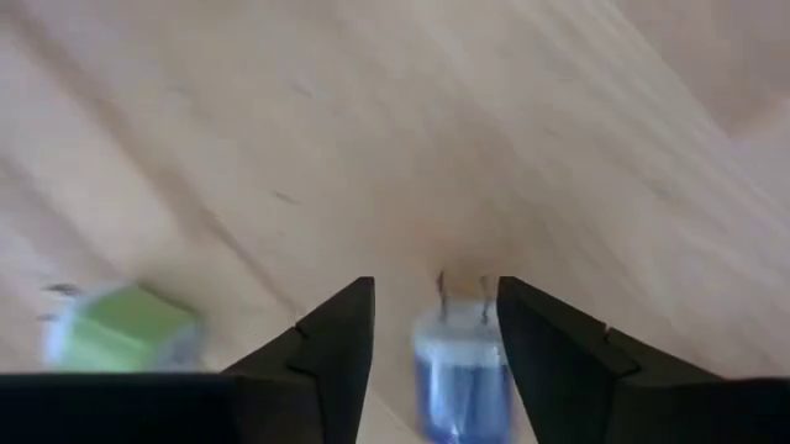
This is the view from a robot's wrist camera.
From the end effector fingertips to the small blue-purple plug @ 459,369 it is 1.0 in.
